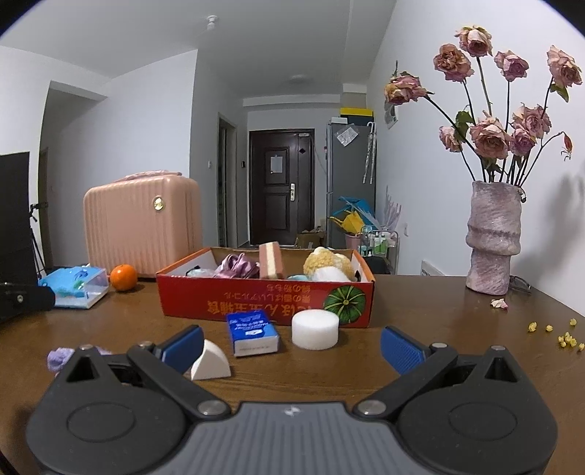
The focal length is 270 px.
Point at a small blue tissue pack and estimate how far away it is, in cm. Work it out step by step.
Position in the image: (253, 333)
Opposite edges: (230, 336), (275, 329)
Size in the image = √((275 - 230)² + (336 - 329)²) = 46 px
Physical size ≈ 5.5 cm
Distance = focal length × physical size / size in the image = 270 × 5.5 / 46 = 32.3 cm
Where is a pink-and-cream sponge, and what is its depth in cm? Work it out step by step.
Position in the image: (271, 260)
Opposite edges: (258, 261), (281, 260)
Size in the image = √((281 - 258)² + (261 - 260)²) = 23 px
Physical size ≈ 3.5 cm
Distance = focal length × physical size / size in the image = 270 × 3.5 / 23 = 41.1 cm
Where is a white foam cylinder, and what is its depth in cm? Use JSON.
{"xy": [315, 329], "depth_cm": 32.3}
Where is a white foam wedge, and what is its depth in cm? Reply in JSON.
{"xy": [210, 362], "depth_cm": 25.8}
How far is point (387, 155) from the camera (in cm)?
231.9
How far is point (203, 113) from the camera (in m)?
2.779
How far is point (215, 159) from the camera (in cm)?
331.5
